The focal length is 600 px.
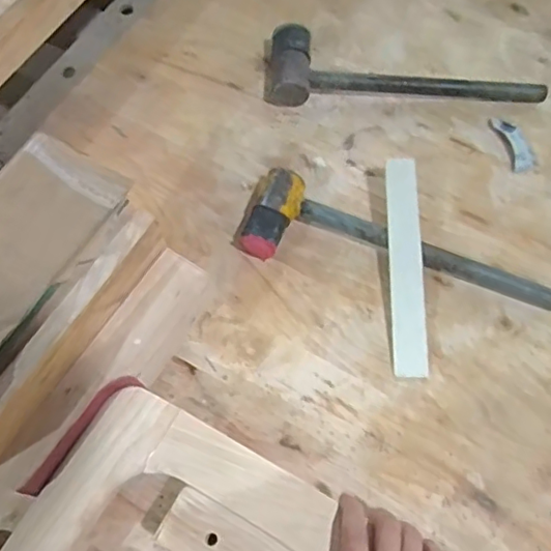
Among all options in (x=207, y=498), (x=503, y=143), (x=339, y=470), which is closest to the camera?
(x=207, y=498)

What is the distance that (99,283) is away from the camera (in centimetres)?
50.4

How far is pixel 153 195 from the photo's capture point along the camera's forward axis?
683mm

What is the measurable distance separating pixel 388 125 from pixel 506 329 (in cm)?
27.4

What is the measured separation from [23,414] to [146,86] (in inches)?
17.15

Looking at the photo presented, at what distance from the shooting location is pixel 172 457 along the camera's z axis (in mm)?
513

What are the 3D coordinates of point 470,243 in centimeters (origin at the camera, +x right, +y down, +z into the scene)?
(21.5, -3.5, 65.8)

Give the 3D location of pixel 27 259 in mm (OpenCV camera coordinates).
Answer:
(-204, -13, 494)

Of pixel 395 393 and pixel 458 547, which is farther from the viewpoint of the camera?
pixel 395 393

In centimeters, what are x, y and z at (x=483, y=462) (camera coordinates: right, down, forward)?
(19.2, 17.3, 55.9)

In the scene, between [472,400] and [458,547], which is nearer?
[458,547]

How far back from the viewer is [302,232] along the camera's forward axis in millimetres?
661

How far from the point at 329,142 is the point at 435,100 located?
140mm

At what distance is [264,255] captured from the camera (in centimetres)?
62.3

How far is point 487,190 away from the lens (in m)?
0.671

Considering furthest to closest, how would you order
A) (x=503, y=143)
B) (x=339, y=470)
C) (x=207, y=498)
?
1. (x=503, y=143)
2. (x=339, y=470)
3. (x=207, y=498)

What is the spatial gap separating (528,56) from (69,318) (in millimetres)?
634

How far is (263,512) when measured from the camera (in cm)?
49.5

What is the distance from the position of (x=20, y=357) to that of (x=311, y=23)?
22.22 inches

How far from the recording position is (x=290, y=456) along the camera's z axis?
56.7cm

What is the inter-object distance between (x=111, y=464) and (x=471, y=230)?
439 millimetres

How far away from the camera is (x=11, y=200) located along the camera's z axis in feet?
1.695

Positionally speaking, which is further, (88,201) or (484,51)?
(484,51)
